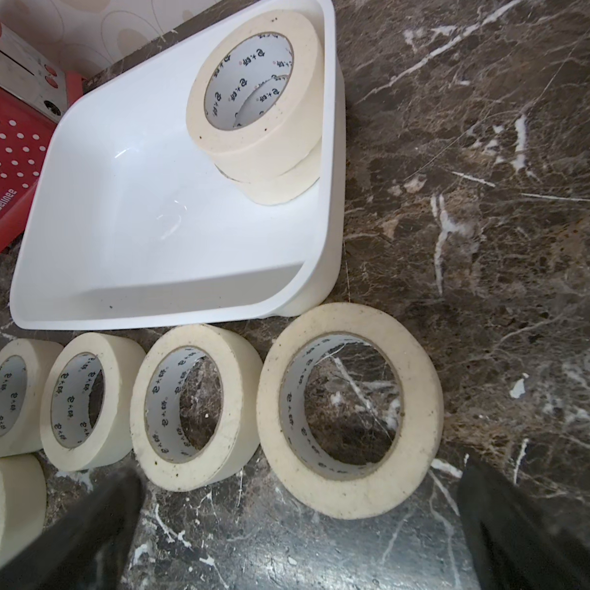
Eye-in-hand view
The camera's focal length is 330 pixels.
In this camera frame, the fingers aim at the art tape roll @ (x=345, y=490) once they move down.
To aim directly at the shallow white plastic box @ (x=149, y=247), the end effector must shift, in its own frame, down.
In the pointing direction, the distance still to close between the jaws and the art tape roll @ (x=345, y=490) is 5.8 cm.
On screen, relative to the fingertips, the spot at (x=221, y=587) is lower.
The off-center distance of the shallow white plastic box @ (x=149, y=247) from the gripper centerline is 17.4 cm to the left.
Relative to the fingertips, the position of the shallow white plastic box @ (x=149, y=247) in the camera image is higher.
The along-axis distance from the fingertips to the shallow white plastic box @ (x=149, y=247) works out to 28.6 cm.
